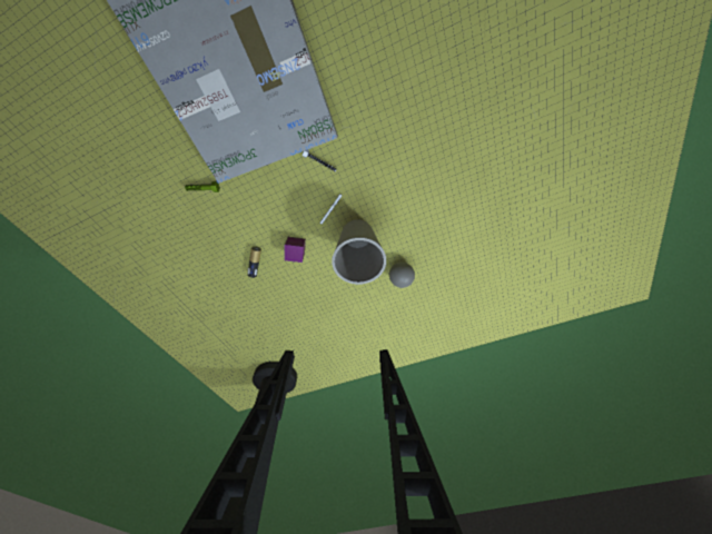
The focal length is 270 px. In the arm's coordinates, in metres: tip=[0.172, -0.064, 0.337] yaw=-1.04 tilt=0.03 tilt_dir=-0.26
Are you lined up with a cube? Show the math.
Cube: at (294, 249)
Where the gripper would land: (344, 191)
Gap right in the picture ≈ -0.073 m
Gap up in the picture ≈ -0.073 m
Picture right, in the arm's axes = (cos(yaw), sin(yaw)) = (cos(-1.04), sin(-1.04)) = (0.506, -0.862)
Picture up, in the arm's axes = (-sin(yaw), cos(yaw)) = (0.862, 0.506)
Move = gap right * picture right + gap up * picture up = -0.073 * (0.506, -0.862) + (-0.073) * (0.862, 0.506) = (-0.100, 0.026) m
New position = tip + move = (0.172, -0.064) + (-0.100, 0.026) = (0.072, -0.038) m
Distance to move = sqrt((-0.100)^2 + 0.026^2) = 0.103 m
Lined up (within 0.02 m)? 0.103 >= 0.02, so no
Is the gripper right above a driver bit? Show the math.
Driver bit: at (330, 208)
Where the gripper would land: (344, 191)
Gap right in the picture ≈ -0.020 m
Gap up in the picture ≈ -0.022 m
Picture right, in the arm's axes = (cos(yaw), sin(yaw)) = (cos(-1.04), sin(-1.04)) = (0.506, -0.862)
Picture up, in the arm's axes = (-sin(yaw), cos(yaw)) = (0.862, 0.506)
Move = gap right * picture right + gap up * picture up = -0.020 * (0.506, -0.862) + (-0.022) * (0.862, 0.506) = (-0.029, 0.006) m
New position = tip + move = (0.172, -0.064) + (-0.029, 0.006) = (0.143, -0.058) m
Distance to move = sqrt((-0.029)^2 + 0.006^2) = 0.030 m
Lined up (within 0.02 m)? 0.030 >= 0.02, so no
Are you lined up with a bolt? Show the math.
Bolt: at (318, 160)
Where the gripper would land: (344, 191)
Gap right in the picture ≈ -0.031 m
Gap up in the picture ≈ 0.042 m
Picture right, in the arm's axes = (cos(yaw), sin(yaw)) = (cos(-1.04), sin(-1.04)) = (0.506, -0.862)
Picture up, in the arm's axes = (-sin(yaw), cos(yaw)) = (0.862, 0.506)
Move = gap right * picture right + gap up * picture up = -0.031 * (0.506, -0.862) + 0.042 * (0.862, 0.506) = (0.021, 0.048) m
New position = tip + move = (0.172, -0.064) + (0.021, 0.048) = (0.193, -0.016) m
Distance to move = sqrt(0.021^2 + 0.048^2) = 0.052 m
Lined up (within 0.02 m)? 0.052 >= 0.02, so no
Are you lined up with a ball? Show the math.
Ball: at (402, 275)
Where the gripper would land: (344, 191)
Gap right in the picture ≈ 0.081 m
Gap up in the picture ≈ -0.113 m
Picture right, in the arm's axes = (cos(yaw), sin(yaw)) = (cos(-1.04), sin(-1.04)) = (0.506, -0.862)
Picture up, in the arm's axes = (-sin(yaw), cos(yaw)) = (0.862, 0.506)
Move = gap right * picture right + gap up * picture up = 0.081 * (0.506, -0.862) + (-0.113) * (0.862, 0.506) = (-0.056, -0.127) m
New position = tip + move = (0.172, -0.064) + (-0.056, -0.127) = (0.116, -0.191) m
Distance to move = sqrt((-0.056)^2 + (-0.127)^2) = 0.139 m
Lined up (within 0.02 m)? 0.139 >= 0.02, so no
